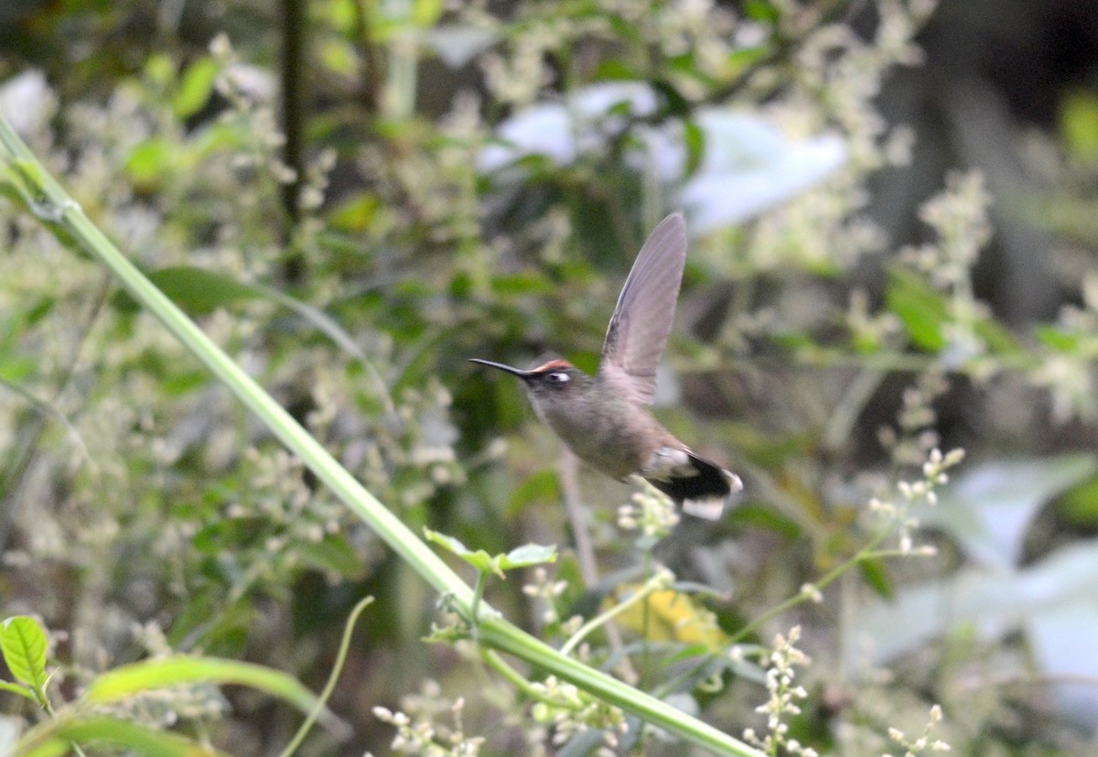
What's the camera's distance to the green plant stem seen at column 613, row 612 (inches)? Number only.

14.8

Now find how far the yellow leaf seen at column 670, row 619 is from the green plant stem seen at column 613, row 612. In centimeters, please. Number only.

6.8

